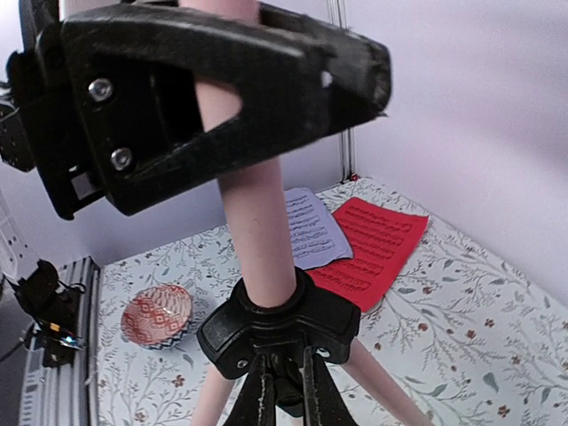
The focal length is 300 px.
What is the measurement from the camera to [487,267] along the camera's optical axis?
17.67 inches

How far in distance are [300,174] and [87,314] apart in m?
0.610

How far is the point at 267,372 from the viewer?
0.082m

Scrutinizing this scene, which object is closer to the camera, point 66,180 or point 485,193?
point 66,180

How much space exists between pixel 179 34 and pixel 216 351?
0.096m

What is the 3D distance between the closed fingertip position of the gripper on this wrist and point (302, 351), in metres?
0.008

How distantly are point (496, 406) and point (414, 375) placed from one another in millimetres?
120

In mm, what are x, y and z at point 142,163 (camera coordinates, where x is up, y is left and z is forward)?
(14, 41, 81)

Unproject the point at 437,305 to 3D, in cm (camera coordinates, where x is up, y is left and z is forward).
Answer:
(-14.4, -23.4, 40.8)

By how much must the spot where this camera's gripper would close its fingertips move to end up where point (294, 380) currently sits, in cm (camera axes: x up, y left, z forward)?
(0.6, -0.1, -1.9)

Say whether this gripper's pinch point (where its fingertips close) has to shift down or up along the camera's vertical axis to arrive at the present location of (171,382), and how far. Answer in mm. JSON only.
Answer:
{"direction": "down", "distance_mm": 185}

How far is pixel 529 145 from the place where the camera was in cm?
35.6

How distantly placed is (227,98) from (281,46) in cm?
2.7

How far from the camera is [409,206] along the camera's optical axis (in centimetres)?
65.0

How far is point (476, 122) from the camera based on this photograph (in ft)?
1.440

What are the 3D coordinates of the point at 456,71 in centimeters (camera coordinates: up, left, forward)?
(24.6, -30.2, 43.5)

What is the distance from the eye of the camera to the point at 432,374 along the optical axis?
0.316 m

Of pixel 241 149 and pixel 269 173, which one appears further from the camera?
pixel 269 173

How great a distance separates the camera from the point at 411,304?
0.421 metres

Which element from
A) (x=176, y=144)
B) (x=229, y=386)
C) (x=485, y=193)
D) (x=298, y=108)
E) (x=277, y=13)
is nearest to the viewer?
(x=298, y=108)

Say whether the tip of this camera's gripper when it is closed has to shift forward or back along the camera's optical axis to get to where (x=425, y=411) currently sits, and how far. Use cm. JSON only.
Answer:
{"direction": "forward", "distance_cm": 18.3}

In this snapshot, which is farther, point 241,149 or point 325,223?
point 325,223

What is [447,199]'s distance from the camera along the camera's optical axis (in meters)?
0.561

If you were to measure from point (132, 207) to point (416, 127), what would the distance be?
612mm

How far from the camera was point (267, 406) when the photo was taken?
0.063 meters

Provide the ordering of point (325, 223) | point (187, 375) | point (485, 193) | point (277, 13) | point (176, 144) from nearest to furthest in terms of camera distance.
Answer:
point (277, 13), point (176, 144), point (187, 375), point (485, 193), point (325, 223)

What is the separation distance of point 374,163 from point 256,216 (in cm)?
71.9
